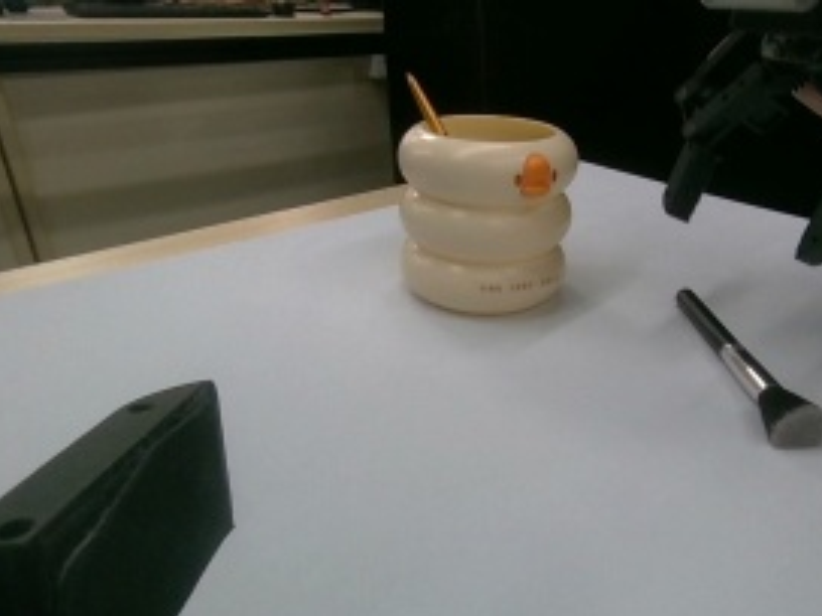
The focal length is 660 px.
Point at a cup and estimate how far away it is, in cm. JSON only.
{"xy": [485, 209], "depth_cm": 35.2}
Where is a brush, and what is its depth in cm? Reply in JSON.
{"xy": [796, 424], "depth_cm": 28.3}
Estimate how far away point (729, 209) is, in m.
0.59
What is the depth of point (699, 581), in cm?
21.9
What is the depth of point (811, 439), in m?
0.29
